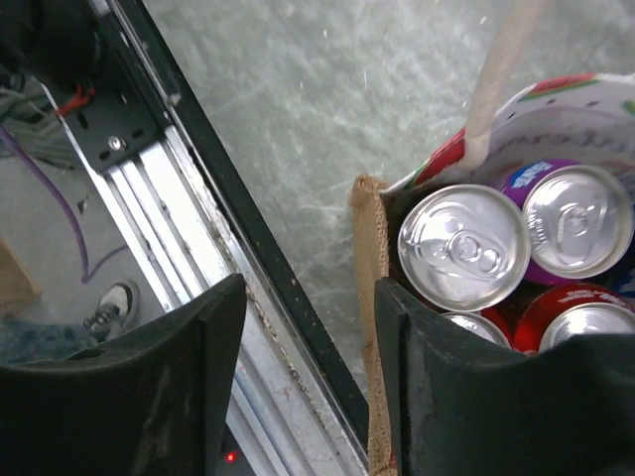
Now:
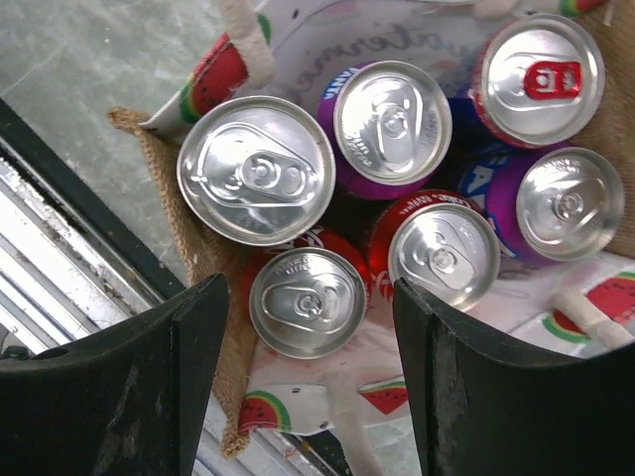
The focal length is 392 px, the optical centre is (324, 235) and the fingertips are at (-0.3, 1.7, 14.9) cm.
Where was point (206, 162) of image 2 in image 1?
[423, 232]
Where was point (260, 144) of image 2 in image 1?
[470, 225]
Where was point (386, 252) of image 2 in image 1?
[540, 334]
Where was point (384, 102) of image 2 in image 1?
[571, 201]
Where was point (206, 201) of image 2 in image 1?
[413, 262]
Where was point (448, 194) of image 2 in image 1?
[611, 294]
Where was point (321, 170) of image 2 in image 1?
[514, 255]
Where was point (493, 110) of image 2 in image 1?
out of view
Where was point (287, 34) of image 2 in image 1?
[498, 129]
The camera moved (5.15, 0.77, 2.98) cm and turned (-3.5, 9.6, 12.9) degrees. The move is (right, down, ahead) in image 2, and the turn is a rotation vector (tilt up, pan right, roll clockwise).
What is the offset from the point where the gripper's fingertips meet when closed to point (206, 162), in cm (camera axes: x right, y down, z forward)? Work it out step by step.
Match in image 1: (423, 232)
Lens distortion: small
With the camera's turn undone = (423, 232) rotated by (3.5, -9.6, -12.9) degrees = (350, 194)
Parallax in x = 350 - 206 = 144 px
Pixels from centre = 350 - 324 = 26 px
Depth = (focal length * move right - pixels from centre * move ahead) / parallax = (392 * 5.15 - 26 * 2.98) / 144 = (2018.8 - 77.48) / 144 = 1941.32 / 144 = 13.5 cm
Right of the camera = (x - centre x) * depth / focal length = (206 - 324) * 13.5 / 392 = -4.1 cm
Down from the camera = (y - centre y) * depth / focal length = (162 - 235) * 13.5 / 392 = -2.5 cm
Offset = (right, down, depth) - fingertips = (-4.1, -2.5, 13.5) - (-0.3, 1.7, 14.9) = (-3.8, -4.2, -1.4) cm
Is that point where the fingertips would close? no
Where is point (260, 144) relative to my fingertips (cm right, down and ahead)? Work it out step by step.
Match in image 1: (470, 225)
Lens distortion: small
With the camera's turn undone = (470, 225) rotated by (3.5, -9.6, -12.9) degrees = (392, 178)
Parallax in x = 392 - 260 = 132 px
Pixels from centre = 392 - 324 = 68 px
Depth = (focal length * move right - pixels from centre * move ahead) / parallax = (392 * 5.15 - 68 * 2.98) / 132 = (2018.8 - 202.64) / 132 = 1816.16 / 132 = 13.8 cm
Right of the camera = (x - centre x) * depth / focal length = (260 - 324) * 13.8 / 392 = -2.3 cm
Down from the camera = (y - centre y) * depth / focal length = (144 - 235) * 13.8 / 392 = -3.2 cm
Offset = (right, down, depth) - fingertips = (-2.3, -3.2, 13.8) - (-0.3, 1.7, 14.9) = (-2.0, -4.9, -1.1) cm
Is that point where the fingertips would close? no
